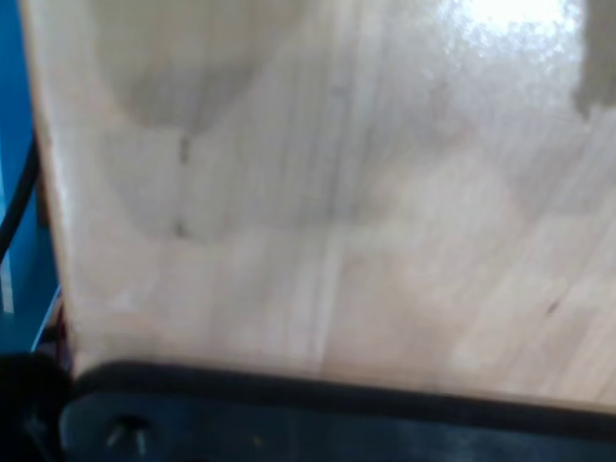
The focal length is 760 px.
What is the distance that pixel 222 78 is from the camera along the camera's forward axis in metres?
0.104

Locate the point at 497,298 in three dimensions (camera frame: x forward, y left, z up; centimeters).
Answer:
(12.9, -3.2, -1.2)

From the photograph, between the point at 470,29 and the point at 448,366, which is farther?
the point at 448,366

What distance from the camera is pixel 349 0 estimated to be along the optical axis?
0.317 feet

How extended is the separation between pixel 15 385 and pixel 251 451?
1.95 inches

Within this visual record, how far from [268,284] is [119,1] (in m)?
0.051

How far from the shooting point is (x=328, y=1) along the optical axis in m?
0.097

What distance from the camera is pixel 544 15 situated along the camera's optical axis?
0.097m

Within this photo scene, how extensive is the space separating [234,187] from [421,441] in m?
0.065

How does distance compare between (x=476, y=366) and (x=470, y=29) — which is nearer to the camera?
(x=470, y=29)

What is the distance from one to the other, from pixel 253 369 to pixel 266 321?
0.045 ft

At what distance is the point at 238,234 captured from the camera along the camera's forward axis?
12.2 centimetres

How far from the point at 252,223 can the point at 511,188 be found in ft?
0.132

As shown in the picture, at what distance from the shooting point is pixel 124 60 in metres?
0.103

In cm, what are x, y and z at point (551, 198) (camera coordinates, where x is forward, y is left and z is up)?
(11.5, -3.7, 0.5)

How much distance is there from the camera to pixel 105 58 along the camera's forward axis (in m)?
0.103

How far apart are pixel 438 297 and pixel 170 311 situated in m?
0.047

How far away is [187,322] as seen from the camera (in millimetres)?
136

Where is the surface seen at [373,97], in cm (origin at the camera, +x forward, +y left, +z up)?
(10.5, -0.9, 1.8)

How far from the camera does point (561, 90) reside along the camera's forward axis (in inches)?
4.07
